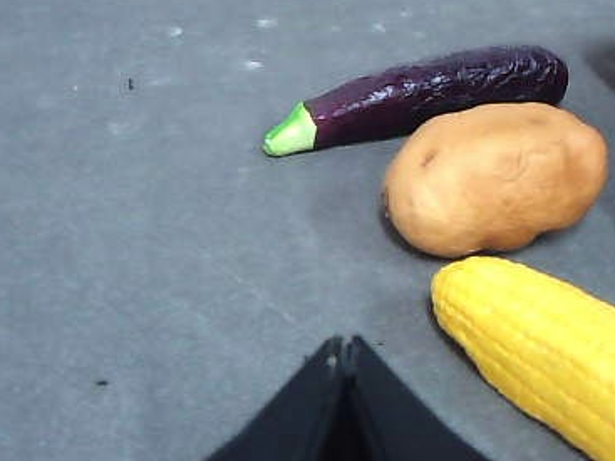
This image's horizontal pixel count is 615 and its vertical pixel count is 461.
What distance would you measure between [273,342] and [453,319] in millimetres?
68

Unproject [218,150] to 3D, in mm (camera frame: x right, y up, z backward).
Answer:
(-47, 43, -402)

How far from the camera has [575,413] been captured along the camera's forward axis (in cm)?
22.7

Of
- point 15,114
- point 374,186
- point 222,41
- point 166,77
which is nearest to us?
point 374,186

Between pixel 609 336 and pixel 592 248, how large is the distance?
4.07 inches

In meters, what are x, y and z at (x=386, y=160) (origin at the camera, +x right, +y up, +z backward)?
(0.041, 0.036, -0.389)

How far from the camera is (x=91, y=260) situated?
33.1cm

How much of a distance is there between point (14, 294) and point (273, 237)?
108 mm

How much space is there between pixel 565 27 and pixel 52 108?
341 millimetres

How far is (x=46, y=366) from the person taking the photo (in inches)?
11.14

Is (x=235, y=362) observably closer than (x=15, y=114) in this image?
Yes

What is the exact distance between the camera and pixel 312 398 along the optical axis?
4.15 inches

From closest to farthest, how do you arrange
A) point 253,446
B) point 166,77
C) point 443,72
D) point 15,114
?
1. point 253,446
2. point 443,72
3. point 15,114
4. point 166,77

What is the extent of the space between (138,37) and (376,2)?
0.178 meters

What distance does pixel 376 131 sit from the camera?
0.397 metres

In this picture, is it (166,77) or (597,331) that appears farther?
(166,77)

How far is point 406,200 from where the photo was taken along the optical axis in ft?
1.001

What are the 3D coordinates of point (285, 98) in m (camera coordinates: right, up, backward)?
(-0.013, 0.079, -0.449)

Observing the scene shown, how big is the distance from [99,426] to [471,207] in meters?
0.157

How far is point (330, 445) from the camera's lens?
10.9 centimetres

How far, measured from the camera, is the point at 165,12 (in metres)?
0.565

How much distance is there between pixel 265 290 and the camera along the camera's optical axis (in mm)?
311

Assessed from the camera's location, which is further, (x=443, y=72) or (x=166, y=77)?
(x=166, y=77)
